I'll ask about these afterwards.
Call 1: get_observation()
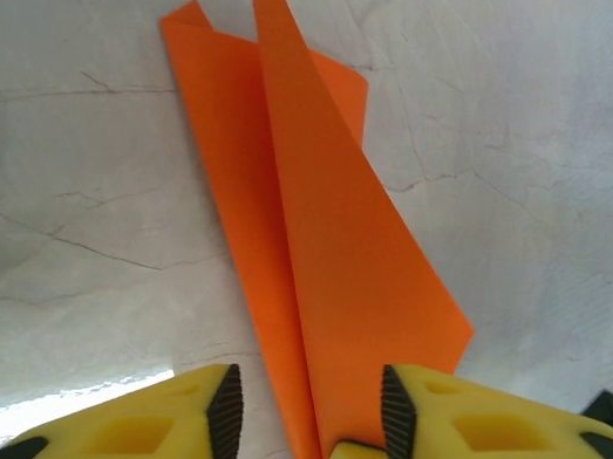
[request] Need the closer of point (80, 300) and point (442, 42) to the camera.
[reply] Point (80, 300)
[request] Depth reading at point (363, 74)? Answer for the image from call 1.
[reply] Approx. 0.171m
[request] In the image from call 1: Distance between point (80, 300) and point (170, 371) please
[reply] Approx. 0.037m
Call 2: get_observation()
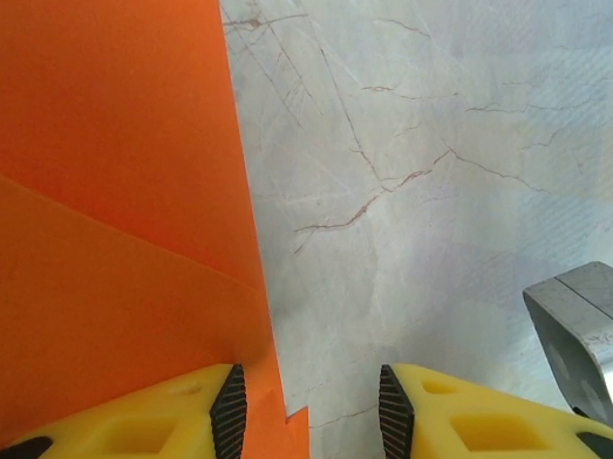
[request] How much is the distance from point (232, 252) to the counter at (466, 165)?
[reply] Approx. 0.098m
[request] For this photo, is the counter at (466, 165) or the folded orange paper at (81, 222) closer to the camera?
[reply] The folded orange paper
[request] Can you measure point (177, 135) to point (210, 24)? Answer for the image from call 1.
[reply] Approx. 0.034m
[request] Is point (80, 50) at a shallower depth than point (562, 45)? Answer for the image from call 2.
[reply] Yes
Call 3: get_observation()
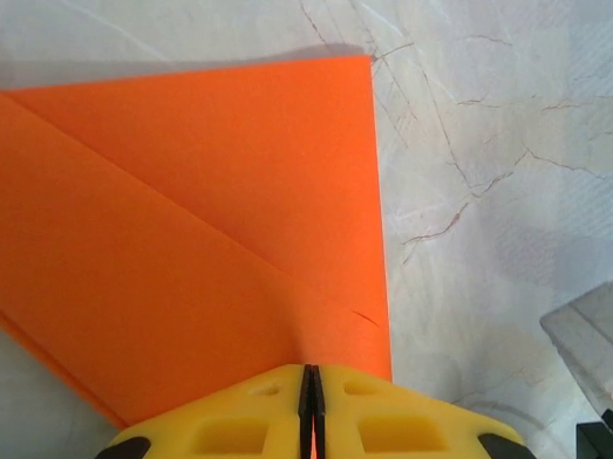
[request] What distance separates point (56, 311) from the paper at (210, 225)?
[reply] Approx. 0.025m
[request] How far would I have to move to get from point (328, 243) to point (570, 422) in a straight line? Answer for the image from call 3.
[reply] Approx. 0.218m
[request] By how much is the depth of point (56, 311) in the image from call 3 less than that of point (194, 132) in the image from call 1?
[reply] 0.072m
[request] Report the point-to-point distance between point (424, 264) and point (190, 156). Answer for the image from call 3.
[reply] Approx. 0.073m
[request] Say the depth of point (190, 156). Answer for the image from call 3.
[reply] Approx. 0.070m
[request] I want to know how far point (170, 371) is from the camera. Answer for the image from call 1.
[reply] Approx. 0.143m
